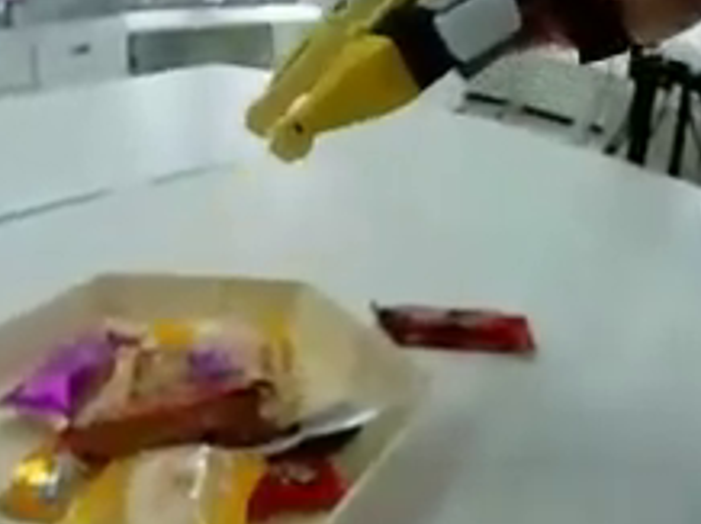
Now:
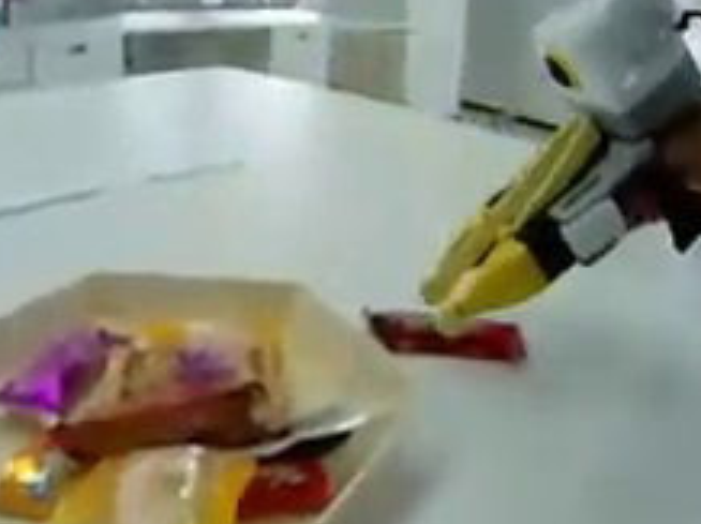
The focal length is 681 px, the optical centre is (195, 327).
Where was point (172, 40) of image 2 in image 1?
[175, 38]
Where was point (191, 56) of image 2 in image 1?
[194, 54]
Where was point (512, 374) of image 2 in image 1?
[522, 366]
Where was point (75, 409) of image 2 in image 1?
[84, 411]
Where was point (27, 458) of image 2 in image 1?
[38, 460]
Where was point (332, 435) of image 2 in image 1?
[341, 431]
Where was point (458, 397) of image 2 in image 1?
[466, 391]
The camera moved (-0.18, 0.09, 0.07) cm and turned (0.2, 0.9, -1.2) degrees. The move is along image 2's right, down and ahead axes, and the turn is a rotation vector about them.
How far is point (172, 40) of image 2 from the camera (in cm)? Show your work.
In image 1: (175, 38)
Lens distortion: too large to triangulate
Depth by eye ~ 321.9 cm
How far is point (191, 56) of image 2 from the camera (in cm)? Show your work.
In image 1: (194, 54)
Lens distortion: too large to triangulate
Depth by eye ~ 327.3 cm
